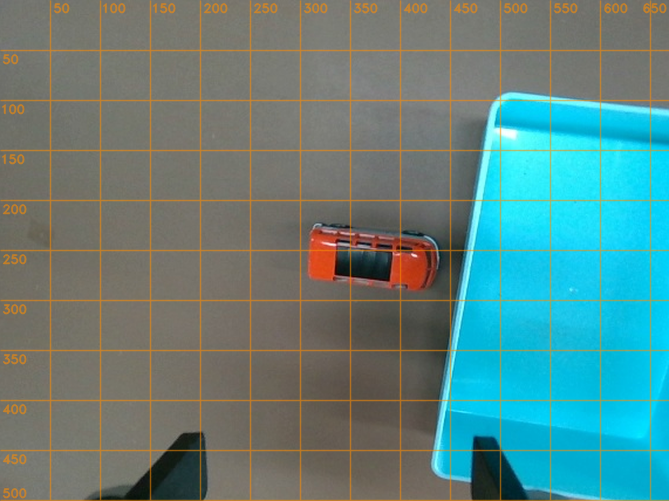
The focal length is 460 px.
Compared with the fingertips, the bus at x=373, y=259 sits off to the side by 0.013m to the right.
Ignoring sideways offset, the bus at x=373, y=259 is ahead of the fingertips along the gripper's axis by 0.247m.
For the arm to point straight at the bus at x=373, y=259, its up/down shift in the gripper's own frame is 0.052m up.
